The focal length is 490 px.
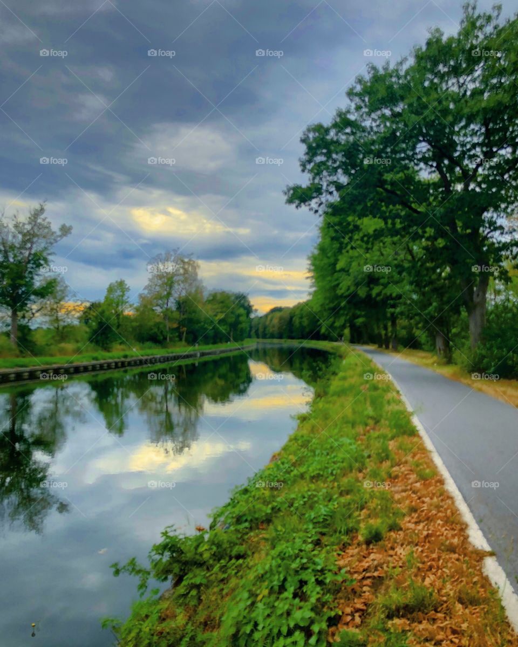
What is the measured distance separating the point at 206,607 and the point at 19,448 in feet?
30.5

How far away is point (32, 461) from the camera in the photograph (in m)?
11.4

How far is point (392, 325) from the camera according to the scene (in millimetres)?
43375

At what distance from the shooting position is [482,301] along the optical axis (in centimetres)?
1862

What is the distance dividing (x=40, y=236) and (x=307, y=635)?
3817cm

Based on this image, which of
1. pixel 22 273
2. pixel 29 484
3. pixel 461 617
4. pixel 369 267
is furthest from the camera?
pixel 22 273

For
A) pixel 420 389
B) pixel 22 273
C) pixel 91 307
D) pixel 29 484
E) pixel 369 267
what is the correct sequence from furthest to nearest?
pixel 91 307 > pixel 22 273 > pixel 369 267 > pixel 420 389 > pixel 29 484

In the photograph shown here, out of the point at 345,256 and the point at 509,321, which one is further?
the point at 345,256

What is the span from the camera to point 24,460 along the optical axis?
451 inches

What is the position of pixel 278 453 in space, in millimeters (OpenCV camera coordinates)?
(436, 2873, 10883)

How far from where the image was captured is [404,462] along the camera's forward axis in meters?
7.55

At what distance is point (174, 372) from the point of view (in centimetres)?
3491

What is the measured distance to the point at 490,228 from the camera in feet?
59.3

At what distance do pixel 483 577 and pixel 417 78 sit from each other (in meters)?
17.4

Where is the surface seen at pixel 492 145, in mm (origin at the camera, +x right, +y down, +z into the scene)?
(8389, -6391, 17672)

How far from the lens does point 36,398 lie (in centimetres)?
2086

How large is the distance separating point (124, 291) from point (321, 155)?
2960 cm

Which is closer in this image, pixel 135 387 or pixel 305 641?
pixel 305 641

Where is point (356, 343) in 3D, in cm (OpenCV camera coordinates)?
(1217, 253, 6144)

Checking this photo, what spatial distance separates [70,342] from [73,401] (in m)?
19.0

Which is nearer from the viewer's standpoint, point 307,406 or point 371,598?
point 371,598

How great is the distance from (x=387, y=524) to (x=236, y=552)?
1886 mm

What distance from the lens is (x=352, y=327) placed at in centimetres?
5884
